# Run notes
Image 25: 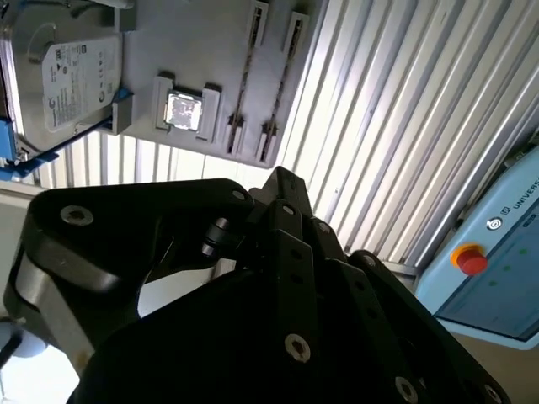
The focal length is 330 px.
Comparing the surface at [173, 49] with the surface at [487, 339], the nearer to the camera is the surface at [173, 49].
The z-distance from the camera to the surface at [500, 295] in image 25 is 16.9 inches.
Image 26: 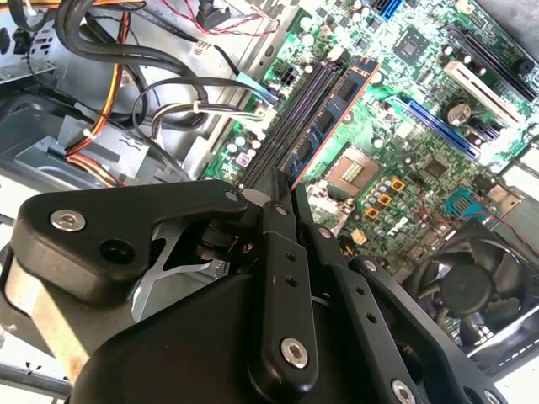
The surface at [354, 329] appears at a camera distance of 3.0 inches.
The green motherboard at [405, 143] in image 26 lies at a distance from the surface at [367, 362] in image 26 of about 10.8 inches.
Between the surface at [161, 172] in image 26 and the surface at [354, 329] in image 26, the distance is 10.8 inches.
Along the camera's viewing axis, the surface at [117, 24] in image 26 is 9.7 inches out.
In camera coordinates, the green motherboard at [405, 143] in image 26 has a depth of 12.0 inches.
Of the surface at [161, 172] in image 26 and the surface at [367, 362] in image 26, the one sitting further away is the surface at [161, 172] in image 26.
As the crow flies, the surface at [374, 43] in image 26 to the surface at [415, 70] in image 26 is 1.7 inches.
